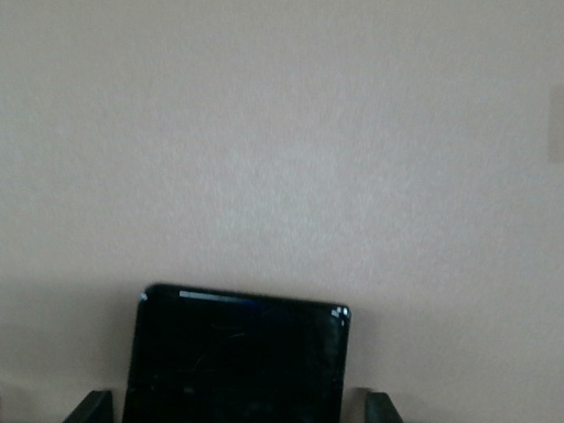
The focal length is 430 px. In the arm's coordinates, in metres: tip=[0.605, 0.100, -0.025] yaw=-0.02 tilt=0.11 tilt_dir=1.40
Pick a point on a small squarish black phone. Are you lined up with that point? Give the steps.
Small squarish black phone: at (236, 390)
Spot straight below the gripper: (239, 401)
Offset right in the image ≈ 0.000 m
Offset up in the image ≈ 0.013 m
Image right, in the arm's axes = (cos(yaw), sin(yaw)) = (cos(-0.02), sin(-0.02)) = (1.000, -0.020)
Image up, in the arm's axes = (-sin(yaw), cos(yaw)) = (0.020, 1.000)
Move = offset right · image right + offset up · image up = 0.000 · (1.000, -0.020) + 0.013 · (0.020, 1.000) = (0.000, 0.013) m
New position = tip + move = (0.605, 0.100) + (0.000, 0.013) = (0.605, 0.113) m
Distance to move = √(0.000² + 0.013²) = 0.013 m
Lined up (within 0.02 m)? 0.013 < 0.02, so yes
